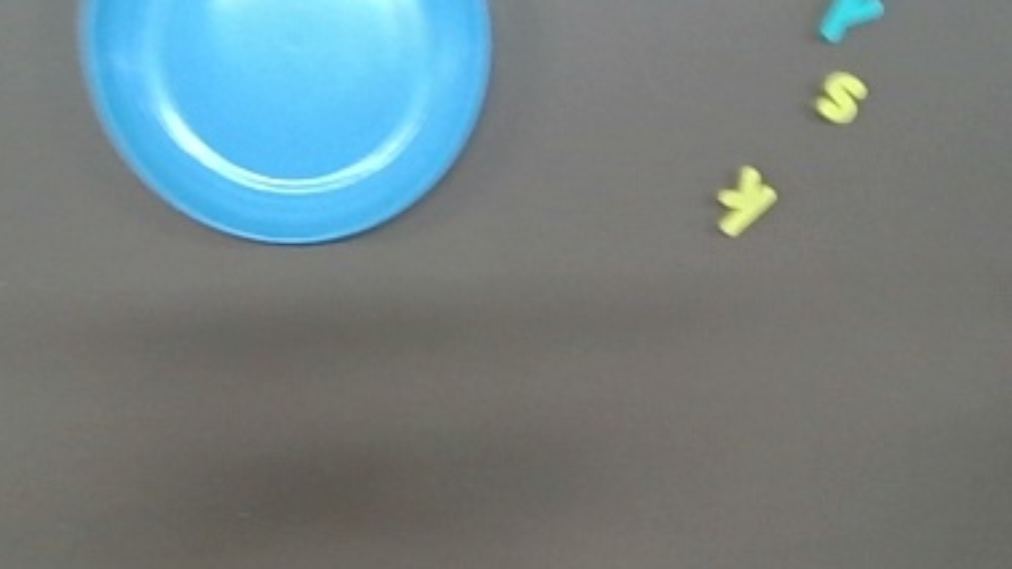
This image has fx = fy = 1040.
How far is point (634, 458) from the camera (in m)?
0.594
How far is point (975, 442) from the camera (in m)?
0.600
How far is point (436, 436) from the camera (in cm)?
58.7
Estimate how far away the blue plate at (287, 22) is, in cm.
51.5
